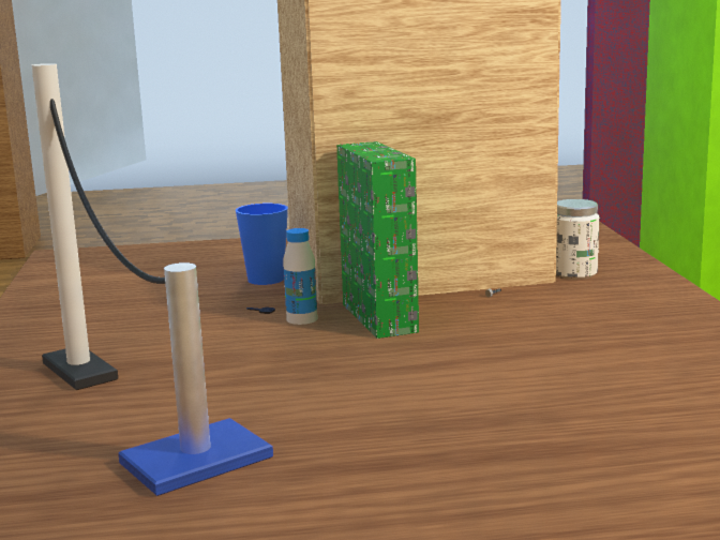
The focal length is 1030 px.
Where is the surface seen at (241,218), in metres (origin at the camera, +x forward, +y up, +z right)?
(1.577, 0.079, -0.180)

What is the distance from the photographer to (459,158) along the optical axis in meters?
1.482

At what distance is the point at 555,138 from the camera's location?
1503 millimetres

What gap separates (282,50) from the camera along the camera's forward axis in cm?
166.6

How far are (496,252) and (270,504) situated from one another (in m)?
0.702

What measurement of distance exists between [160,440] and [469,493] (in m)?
0.318

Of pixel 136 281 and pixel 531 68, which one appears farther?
pixel 136 281

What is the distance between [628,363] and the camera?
1233mm

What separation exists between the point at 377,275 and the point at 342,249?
0.146 metres

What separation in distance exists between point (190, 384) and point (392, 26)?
64.8cm

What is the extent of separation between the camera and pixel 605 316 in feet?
4.603

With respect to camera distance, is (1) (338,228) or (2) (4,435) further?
(1) (338,228)

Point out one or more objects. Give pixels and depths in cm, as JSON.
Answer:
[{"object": "cup", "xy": [263, 241], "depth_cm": 157.9}, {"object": "jar", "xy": [576, 239], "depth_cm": 155.1}, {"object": "bottle", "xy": [299, 279], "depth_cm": 139.9}, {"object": "box", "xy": [378, 237], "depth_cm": 131.4}]

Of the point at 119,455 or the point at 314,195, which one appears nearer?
the point at 119,455

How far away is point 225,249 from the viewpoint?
1.826m

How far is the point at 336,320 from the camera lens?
56.16 inches

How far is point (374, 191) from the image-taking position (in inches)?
51.04

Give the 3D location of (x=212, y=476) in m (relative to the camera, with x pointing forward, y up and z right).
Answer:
(0.989, -0.197, -0.141)
